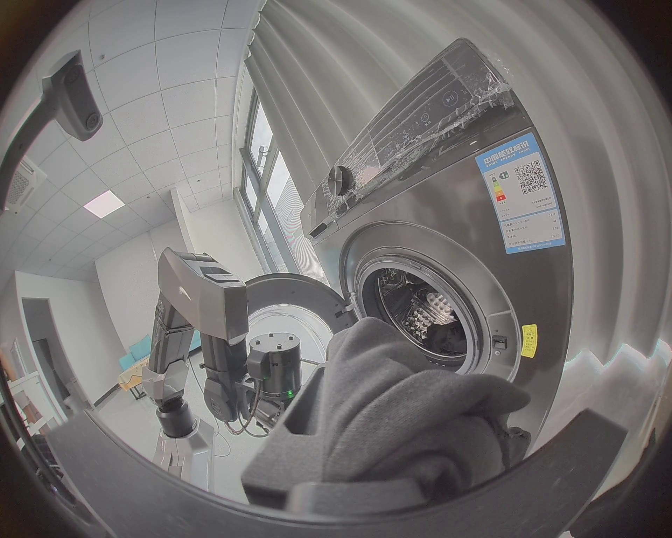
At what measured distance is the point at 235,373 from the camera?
0.192 meters

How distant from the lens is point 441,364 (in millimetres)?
387

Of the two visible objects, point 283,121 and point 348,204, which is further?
point 283,121

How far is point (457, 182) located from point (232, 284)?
28.9 centimetres

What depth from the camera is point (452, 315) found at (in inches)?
21.51

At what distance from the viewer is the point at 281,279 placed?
481 mm

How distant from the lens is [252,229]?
11.711 ft

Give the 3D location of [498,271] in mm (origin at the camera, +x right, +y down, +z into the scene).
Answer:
(190, 3, 170)

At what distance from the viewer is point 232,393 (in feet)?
0.584

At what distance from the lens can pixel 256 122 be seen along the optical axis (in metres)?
1.933

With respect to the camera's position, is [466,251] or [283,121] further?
[283,121]

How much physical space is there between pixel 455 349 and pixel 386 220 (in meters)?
0.434

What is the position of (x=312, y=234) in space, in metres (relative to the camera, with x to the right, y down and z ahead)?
(-0.072, -0.106, 0.537)

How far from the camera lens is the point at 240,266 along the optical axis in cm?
350.8

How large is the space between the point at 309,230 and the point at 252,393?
0.444 m

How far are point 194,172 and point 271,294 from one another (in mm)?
3414

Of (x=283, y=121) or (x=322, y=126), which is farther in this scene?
(x=283, y=121)
